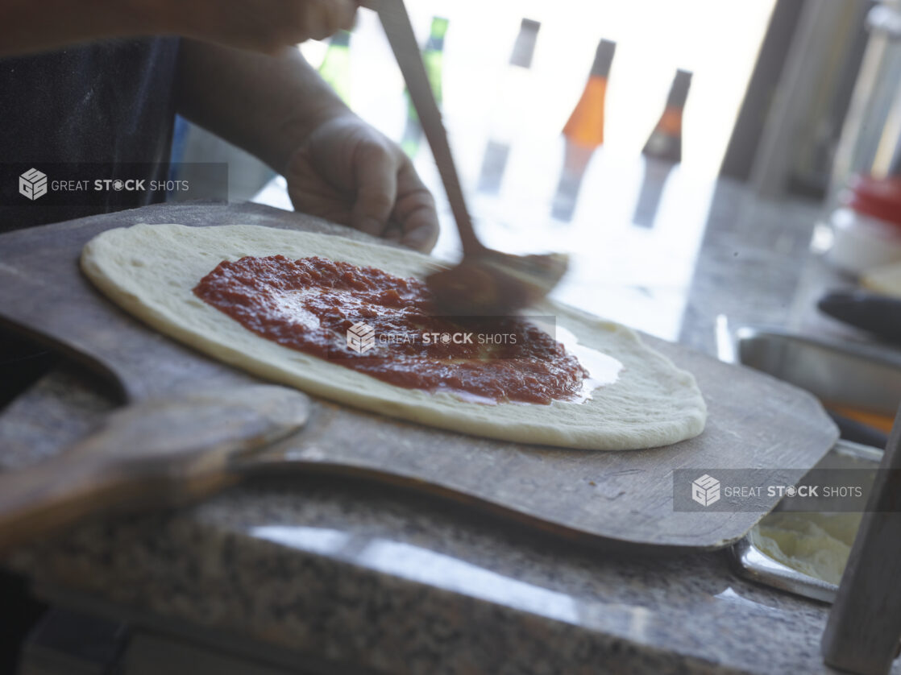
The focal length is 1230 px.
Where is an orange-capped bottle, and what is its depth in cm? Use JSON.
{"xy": [592, 101], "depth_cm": 148.6}
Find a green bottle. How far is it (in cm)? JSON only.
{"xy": [434, 79], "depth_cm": 127.4}
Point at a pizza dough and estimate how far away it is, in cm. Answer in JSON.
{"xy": [212, 332], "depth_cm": 61.8}
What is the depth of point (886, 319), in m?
0.971
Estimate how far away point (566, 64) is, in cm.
168.3
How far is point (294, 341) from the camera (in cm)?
63.9
